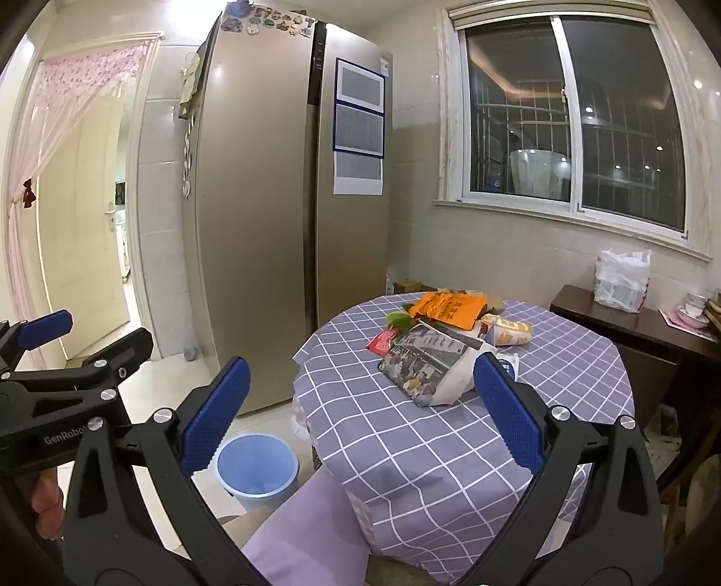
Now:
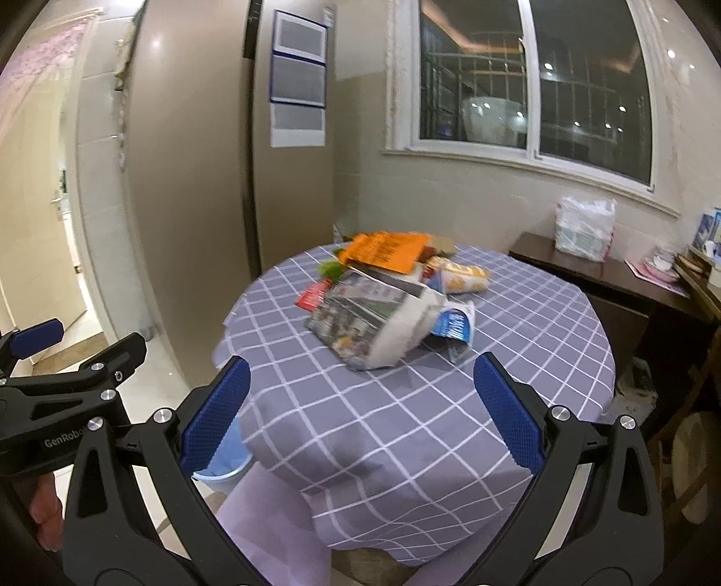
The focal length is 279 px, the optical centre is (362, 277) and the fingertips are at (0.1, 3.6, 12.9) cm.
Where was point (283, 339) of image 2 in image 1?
[358, 377]
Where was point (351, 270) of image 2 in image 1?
[420, 323]
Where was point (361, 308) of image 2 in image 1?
[429, 356]
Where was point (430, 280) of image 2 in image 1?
[485, 335]
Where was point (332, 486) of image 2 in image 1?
[394, 497]
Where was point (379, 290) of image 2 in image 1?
[444, 342]
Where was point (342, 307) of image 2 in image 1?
[411, 354]
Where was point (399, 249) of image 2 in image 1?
[461, 308]
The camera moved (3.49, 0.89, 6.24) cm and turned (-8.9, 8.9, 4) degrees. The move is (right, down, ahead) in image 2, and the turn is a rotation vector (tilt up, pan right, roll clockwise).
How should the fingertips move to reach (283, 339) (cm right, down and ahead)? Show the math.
In image 1: (358, 377)
Lens distortion: too large to triangulate
Estimated depth: about 29.7 cm
Right of the camera: about -8.8 cm
Down from the camera: about 6.9 cm
Offset = (right, down, depth) - fingertips = (-8.8, 6.9, 29.7) - (0.1, 3.6, 12.9) = (-8.9, 3.3, 16.8) cm
Would the fingertips close on that exact spot? no
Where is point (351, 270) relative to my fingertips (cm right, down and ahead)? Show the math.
In image 1: (420, 323)
Lens distortion: small
Corrected for the turn = (420, 323) rotated by (8.9, -8.9, -4) degrees = (377, 276)
Shift in x = 377 - 351 = 26 px
Pixels from centre = 377 - 362 = 15 px
Depth = (focal length * move right - pixels from centre * move ahead) / shift = (279 * 3.49 - 15 * 6.24) / 26 = (973.71 - 93.6) / 26 = 880.11 / 26 = 33.9 cm
Right of the camera = (x - centre x) * depth / focal length = (351 - 362) * 33.9 / 279 = -1.3 cm
Down from the camera = (y - centre y) * depth / focal length = (270 - 277) * 33.9 / 279 = -0.9 cm
Offset = (right, down, depth) - fingertips = (-1.3, -0.9, 33.9) - (0.1, 3.6, 12.9) = (-1.4, -4.5, 21.0) cm
Would the fingertips close on that exact spot? no
